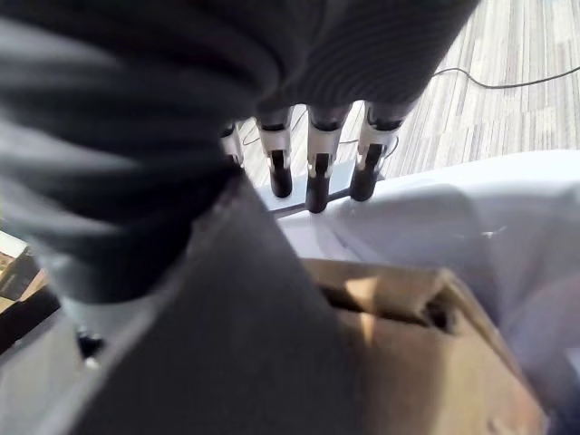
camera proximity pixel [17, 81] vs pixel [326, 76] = Pixel [17, 81]
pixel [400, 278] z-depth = 10.5 centimeters
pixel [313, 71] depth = 8.2 centimeters
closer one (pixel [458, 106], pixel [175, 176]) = Pixel [175, 176]
